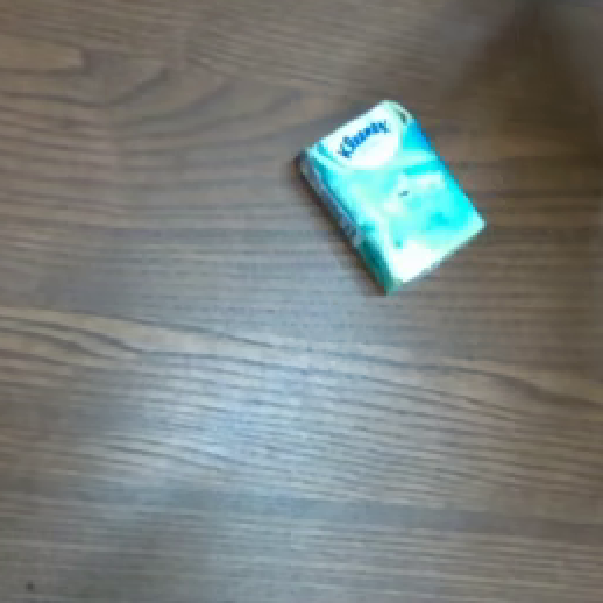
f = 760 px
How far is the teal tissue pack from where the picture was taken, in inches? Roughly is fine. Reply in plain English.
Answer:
The teal tissue pack appears at a camera distance of 13 inches.
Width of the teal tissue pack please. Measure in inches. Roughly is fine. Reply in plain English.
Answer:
For the teal tissue pack, the width is 2 inches.
